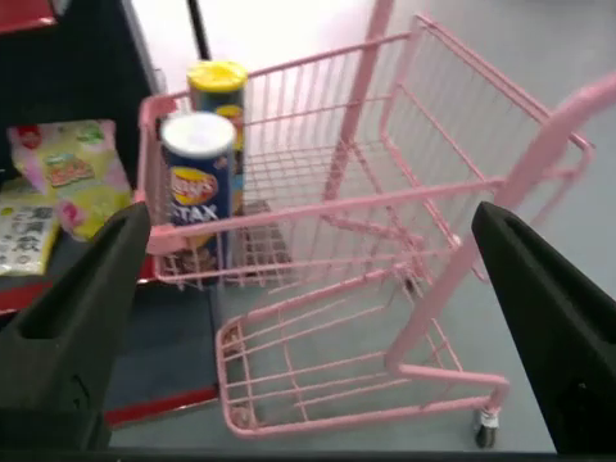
**Question:** How far away from the viewer does point (357, 336) sit?
**Answer:** Close to 44.7 inches.

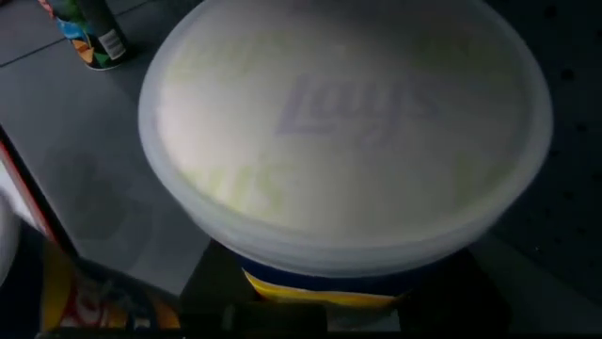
**Question:** How far away from the viewer does point (31, 153) sit?
**Answer:** Close to 13.6 inches.

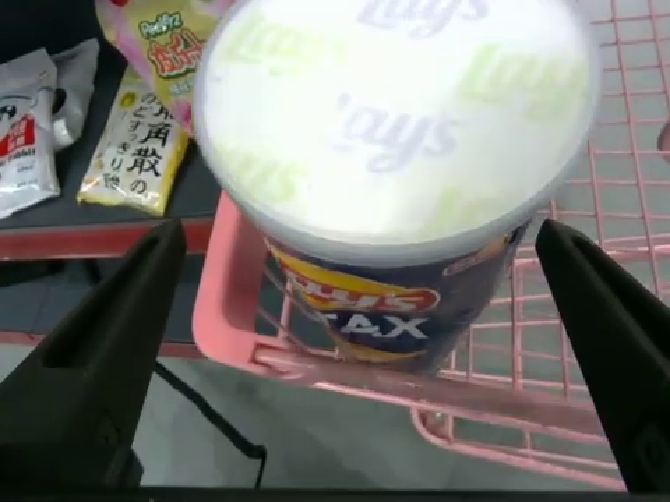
**Question:** How far away from the viewer does point (35, 292) sit?
**Answer:** Close to 41.9 inches.

